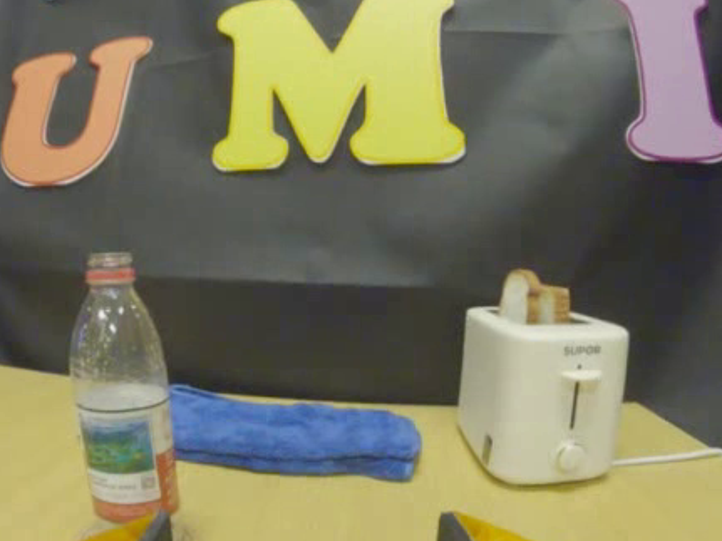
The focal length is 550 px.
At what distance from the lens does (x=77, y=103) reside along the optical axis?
0.797 m

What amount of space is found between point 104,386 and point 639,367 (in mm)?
663

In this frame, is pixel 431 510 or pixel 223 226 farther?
pixel 223 226

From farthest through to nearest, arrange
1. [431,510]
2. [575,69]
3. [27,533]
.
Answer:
[575,69]
[431,510]
[27,533]

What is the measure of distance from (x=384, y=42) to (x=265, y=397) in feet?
1.992

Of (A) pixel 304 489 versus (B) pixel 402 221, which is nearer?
(A) pixel 304 489

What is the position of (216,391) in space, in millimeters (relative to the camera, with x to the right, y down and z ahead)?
(-212, 201, 783)

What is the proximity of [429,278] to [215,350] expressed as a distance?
33.0 cm

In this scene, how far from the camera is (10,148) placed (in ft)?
2.556

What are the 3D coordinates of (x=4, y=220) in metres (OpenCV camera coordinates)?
(-0.577, -0.110, 0.768)

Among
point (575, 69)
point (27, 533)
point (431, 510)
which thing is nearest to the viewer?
point (27, 533)

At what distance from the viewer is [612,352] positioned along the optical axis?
17.87 inches

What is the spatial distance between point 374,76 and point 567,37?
0.281 meters

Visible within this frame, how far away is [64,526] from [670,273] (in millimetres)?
750

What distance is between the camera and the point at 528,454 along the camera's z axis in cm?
45.4

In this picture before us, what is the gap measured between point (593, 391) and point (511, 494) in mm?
126

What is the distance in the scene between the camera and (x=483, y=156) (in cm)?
70.8

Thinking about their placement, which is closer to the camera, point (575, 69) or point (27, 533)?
point (27, 533)

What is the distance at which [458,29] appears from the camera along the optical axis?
2.333 feet

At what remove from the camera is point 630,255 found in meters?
0.671

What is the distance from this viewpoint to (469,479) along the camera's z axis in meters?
0.470

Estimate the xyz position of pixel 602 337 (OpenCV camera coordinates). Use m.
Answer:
(0.215, 0.061, 0.454)

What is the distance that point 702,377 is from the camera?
0.650 m
